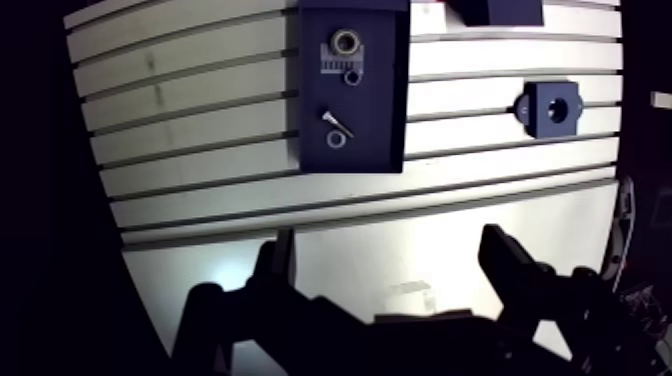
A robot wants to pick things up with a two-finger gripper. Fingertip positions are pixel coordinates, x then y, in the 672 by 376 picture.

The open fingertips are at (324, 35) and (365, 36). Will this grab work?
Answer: Yes

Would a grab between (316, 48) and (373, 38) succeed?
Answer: Yes

